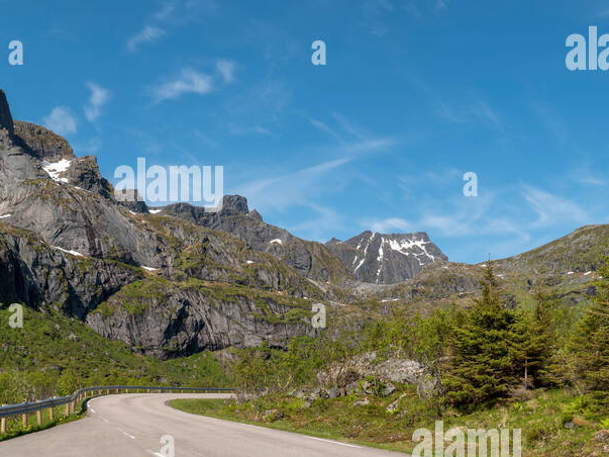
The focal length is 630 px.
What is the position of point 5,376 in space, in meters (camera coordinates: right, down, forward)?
(-23.78, 11.88, 46.58)

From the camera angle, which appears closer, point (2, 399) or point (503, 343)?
point (503, 343)

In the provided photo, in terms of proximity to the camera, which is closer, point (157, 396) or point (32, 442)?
point (32, 442)

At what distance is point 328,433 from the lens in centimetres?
2730

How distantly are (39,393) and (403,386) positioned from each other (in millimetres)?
43882

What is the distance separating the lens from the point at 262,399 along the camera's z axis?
4500cm

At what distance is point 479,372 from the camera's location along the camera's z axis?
1035 inches

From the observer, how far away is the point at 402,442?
23.5m

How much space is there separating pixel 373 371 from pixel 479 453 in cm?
2052

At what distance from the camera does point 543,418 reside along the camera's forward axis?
877 inches

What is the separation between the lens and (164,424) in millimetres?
28995

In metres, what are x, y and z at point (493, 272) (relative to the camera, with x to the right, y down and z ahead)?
(8.07, 1.96, 30.64)

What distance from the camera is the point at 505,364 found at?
2630cm

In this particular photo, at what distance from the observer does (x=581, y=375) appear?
23.5m

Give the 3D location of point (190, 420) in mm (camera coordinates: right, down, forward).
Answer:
(-6368, 10571, 34222)

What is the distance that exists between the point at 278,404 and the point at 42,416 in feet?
54.0

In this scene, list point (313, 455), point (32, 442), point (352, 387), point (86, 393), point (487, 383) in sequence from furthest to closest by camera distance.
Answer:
point (86, 393)
point (352, 387)
point (487, 383)
point (32, 442)
point (313, 455)

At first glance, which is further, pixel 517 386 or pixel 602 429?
pixel 517 386

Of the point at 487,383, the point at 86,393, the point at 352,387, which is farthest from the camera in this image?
the point at 86,393

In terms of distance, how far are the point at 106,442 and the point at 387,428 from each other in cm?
1229

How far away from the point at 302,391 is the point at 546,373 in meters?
21.2

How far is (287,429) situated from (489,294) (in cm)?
1096

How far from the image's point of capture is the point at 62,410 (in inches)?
1472
